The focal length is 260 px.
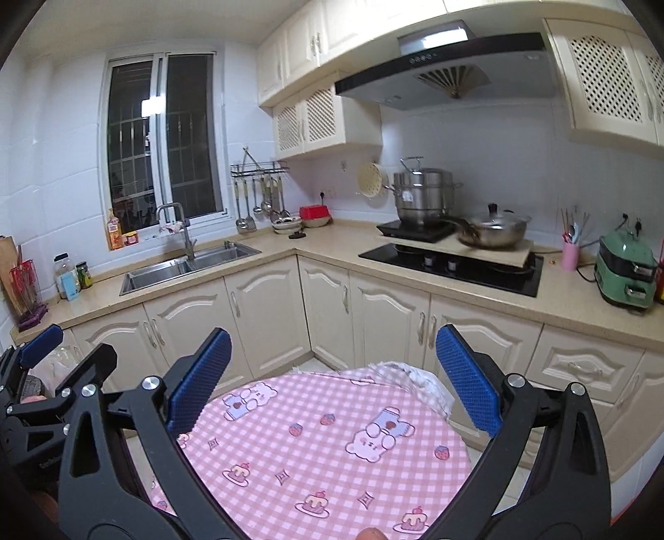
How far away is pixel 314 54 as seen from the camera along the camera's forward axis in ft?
3.52

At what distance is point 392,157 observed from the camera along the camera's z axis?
56.53 inches

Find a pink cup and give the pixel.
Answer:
[571, 254]

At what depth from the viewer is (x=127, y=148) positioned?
1176 mm

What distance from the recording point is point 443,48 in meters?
0.57

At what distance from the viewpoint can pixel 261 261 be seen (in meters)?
1.29

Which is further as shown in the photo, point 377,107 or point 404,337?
point 377,107

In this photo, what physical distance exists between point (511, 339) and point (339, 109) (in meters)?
1.32

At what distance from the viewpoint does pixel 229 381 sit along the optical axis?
1.25m

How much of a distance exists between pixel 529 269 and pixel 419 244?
462mm

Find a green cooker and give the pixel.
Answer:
(627, 266)

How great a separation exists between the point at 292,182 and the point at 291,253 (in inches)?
31.74

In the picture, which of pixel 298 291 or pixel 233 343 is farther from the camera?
pixel 298 291

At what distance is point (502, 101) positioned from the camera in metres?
0.84

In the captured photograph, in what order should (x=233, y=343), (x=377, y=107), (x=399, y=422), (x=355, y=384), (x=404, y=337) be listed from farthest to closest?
(x=377, y=107) → (x=233, y=343) → (x=404, y=337) → (x=355, y=384) → (x=399, y=422)

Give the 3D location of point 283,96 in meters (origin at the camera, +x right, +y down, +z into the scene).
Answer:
(-0.351, -1.108, 1.516)

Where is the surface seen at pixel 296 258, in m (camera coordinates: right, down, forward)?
(-0.209, 0.012, 1.423)

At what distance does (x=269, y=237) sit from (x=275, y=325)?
62.8cm

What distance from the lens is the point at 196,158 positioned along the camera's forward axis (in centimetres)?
152.4
